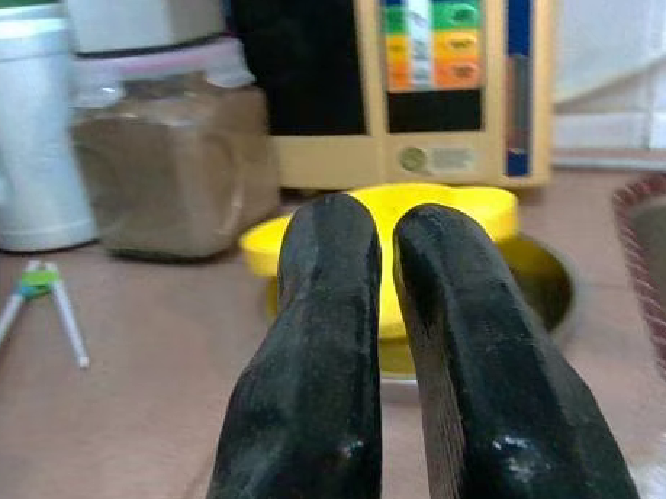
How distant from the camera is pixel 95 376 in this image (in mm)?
308

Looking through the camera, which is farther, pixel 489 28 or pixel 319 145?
pixel 319 145

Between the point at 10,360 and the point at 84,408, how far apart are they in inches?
2.81

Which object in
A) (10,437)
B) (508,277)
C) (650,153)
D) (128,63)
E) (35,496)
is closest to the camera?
(508,277)

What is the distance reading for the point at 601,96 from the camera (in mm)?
520

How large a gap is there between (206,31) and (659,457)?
359 mm

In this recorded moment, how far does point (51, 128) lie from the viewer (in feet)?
1.332

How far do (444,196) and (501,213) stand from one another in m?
0.046

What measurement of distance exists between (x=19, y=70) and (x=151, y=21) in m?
0.105

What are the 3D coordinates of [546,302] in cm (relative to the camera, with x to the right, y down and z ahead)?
(10.9, 2.7, 29.8)

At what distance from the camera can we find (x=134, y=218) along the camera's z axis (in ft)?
1.303

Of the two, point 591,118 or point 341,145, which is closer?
point 341,145

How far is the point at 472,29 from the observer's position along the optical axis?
0.379 metres

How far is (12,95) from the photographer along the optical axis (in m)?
0.394

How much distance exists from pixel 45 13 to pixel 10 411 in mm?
264

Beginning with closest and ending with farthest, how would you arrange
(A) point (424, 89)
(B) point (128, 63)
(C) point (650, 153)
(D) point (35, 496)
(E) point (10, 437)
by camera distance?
(D) point (35, 496) → (E) point (10, 437) → (B) point (128, 63) → (A) point (424, 89) → (C) point (650, 153)

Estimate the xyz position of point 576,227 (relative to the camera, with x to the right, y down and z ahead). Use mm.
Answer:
(170, -16, 404)

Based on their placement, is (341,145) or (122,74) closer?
(122,74)

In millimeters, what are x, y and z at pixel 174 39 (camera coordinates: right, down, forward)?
(-101, -134, 368)

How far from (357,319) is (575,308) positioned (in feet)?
0.768

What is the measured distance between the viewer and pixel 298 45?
0.415m

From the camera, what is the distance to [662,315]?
30.8 cm

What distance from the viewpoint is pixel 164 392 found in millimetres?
290
